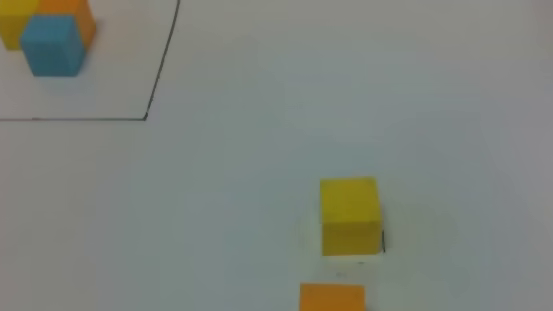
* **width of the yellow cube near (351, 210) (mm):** 40
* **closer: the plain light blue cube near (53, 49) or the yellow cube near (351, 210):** yellow cube
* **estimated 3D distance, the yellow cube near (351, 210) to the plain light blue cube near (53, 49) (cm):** 31.4
